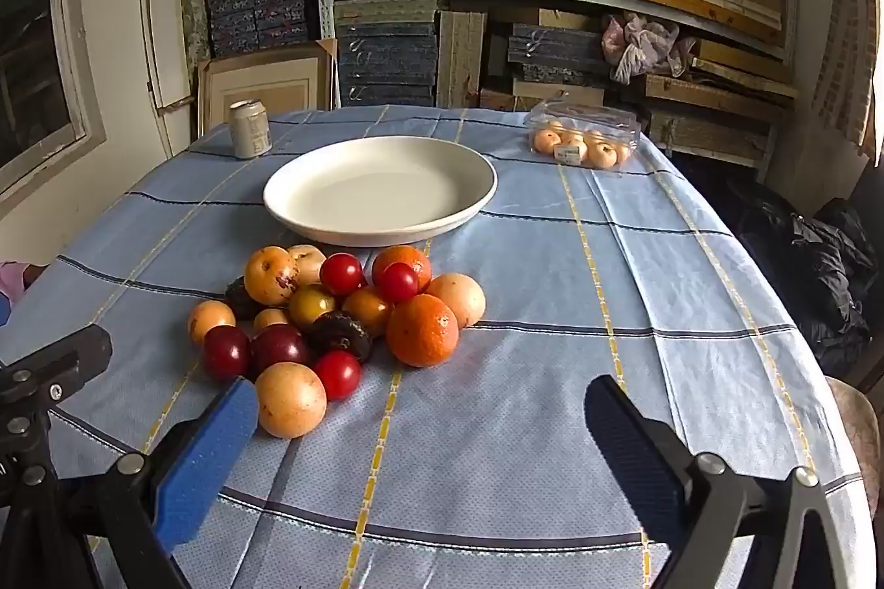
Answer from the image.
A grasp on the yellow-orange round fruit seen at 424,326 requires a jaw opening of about 4.7 centimeters.
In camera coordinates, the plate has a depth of 46.9 centimeters.
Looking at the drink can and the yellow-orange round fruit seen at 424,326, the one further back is the drink can.
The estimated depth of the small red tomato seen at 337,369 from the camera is 23.6 centimeters.
